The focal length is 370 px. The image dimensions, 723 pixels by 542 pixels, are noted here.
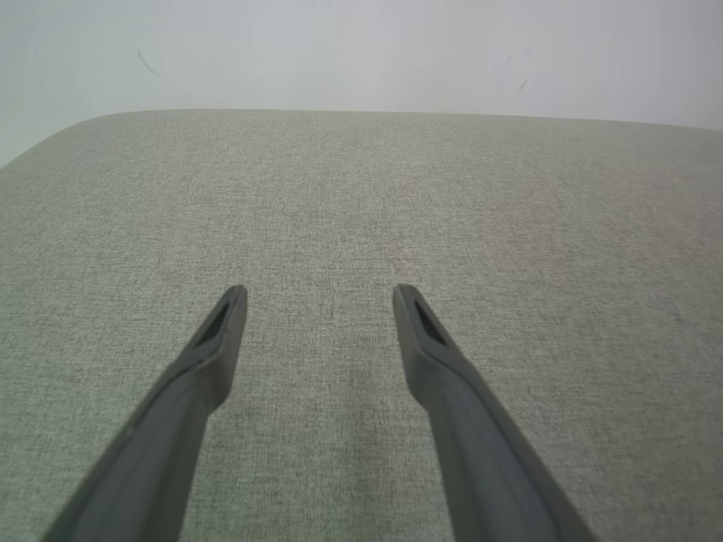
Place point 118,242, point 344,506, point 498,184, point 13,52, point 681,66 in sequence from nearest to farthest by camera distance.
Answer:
point 344,506
point 118,242
point 498,184
point 13,52
point 681,66

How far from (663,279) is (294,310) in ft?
0.65

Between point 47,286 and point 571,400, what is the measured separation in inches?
10.12

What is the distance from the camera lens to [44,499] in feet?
0.36

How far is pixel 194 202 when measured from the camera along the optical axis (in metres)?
0.23

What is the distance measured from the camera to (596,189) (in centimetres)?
27.7

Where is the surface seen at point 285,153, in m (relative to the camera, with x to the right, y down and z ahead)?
(-0.060, -0.092, 0.287)

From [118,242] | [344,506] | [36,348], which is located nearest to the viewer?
[344,506]

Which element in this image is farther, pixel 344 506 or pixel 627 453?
pixel 627 453

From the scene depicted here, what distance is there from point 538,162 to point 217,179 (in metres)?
0.25

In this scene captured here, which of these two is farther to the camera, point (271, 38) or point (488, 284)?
point (271, 38)

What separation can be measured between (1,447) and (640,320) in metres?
0.29

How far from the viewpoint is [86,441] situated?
124 millimetres

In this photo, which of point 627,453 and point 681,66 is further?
point 681,66

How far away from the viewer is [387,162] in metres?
0.28

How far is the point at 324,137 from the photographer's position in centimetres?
31.9

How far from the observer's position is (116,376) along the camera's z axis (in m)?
0.14

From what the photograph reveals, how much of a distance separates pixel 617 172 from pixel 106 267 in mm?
362

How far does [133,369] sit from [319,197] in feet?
0.49

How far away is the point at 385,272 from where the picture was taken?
195 millimetres

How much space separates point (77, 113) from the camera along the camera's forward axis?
20.58 inches

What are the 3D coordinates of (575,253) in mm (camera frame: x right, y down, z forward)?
(120, -10, 220)

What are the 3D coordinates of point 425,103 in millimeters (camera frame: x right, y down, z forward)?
(97, -257, 586)
